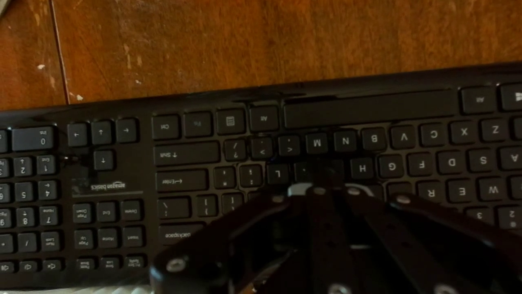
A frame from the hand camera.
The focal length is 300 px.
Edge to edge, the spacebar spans 1.7cm.
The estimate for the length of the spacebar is 11.0cm.
